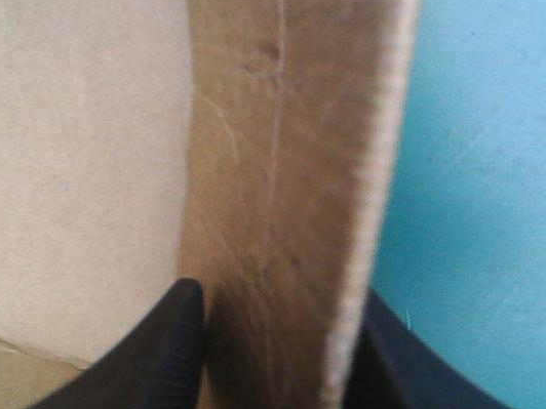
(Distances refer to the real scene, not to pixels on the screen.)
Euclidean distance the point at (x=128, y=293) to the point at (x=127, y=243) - 0.020 m.
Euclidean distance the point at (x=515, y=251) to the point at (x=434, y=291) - 0.028 m.
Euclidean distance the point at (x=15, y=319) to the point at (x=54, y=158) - 0.070 m.
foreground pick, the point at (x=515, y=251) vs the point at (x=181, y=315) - The point at (x=181, y=315).
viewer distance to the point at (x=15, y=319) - 0.207 m.
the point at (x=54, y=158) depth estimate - 0.187 m.
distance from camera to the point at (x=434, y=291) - 0.169 m.
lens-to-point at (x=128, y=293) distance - 0.191 m.
